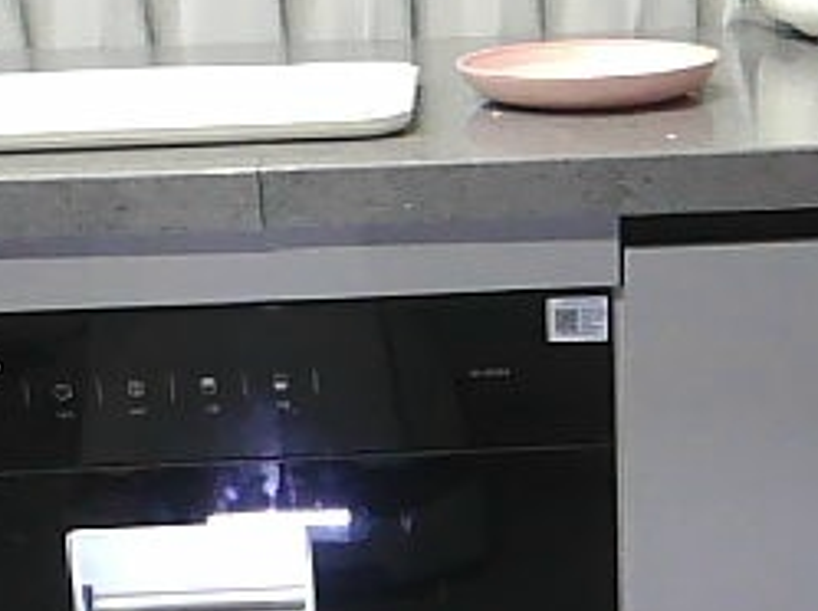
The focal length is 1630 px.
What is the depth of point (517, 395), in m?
1.092
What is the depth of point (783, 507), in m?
1.123
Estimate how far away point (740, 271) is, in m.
1.059
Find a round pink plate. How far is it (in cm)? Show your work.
Position in the image: (625, 80)
Endpoints: (468, 80), (711, 68)
Apparent size = √((711 - 468)² + (80 - 68)²) = 243 px
Real size ≈ 17.5 cm
Distance from the camera = focal length · real size / apparent size = 1630 · 17.5 / 243 = 117.4 cm
